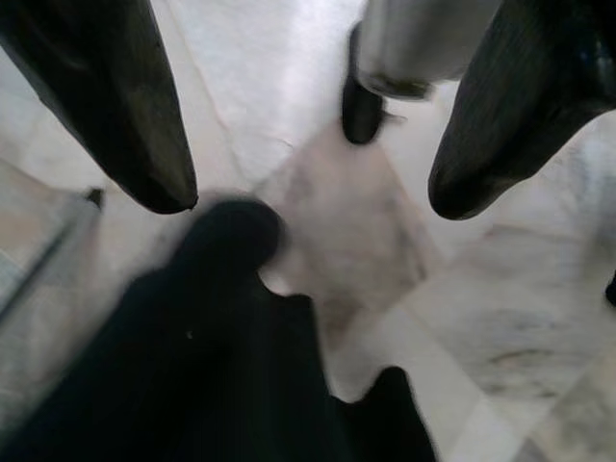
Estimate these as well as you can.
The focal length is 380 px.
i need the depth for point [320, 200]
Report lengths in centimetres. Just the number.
58.5
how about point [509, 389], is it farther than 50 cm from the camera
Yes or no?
yes
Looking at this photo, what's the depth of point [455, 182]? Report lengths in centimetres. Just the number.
8.9
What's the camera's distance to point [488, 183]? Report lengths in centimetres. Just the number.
7.9
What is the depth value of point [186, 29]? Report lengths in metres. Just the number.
0.554
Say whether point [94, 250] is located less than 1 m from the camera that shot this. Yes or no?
yes
